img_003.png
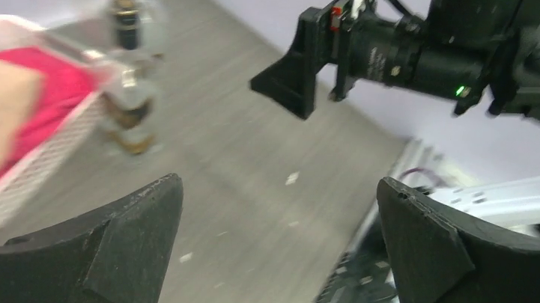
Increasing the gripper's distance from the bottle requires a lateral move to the right.
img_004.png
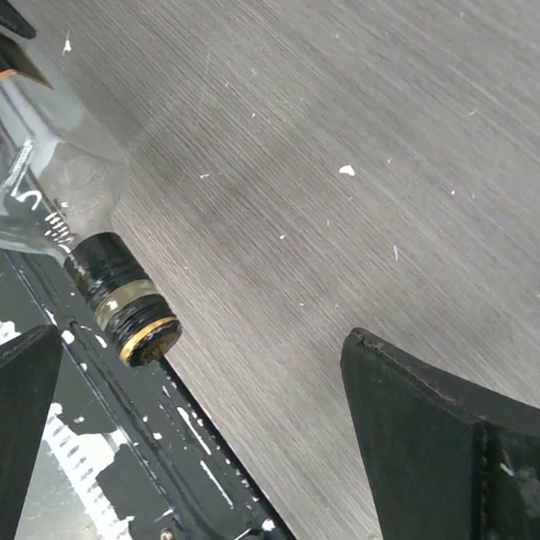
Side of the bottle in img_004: left.
